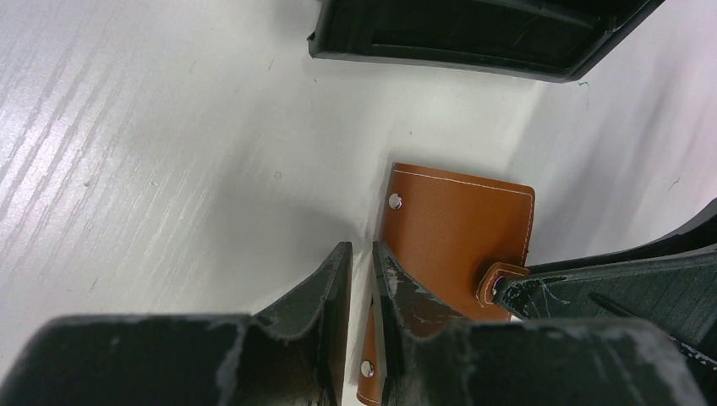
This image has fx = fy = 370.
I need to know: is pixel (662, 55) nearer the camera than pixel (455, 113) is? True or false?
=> false
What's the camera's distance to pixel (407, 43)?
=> 11.4 centimeters
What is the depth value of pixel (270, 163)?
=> 13.3 centimeters
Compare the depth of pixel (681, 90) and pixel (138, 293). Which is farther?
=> pixel (681, 90)
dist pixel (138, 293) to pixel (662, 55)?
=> 31.7 centimeters
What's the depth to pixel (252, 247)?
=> 13.5 centimeters
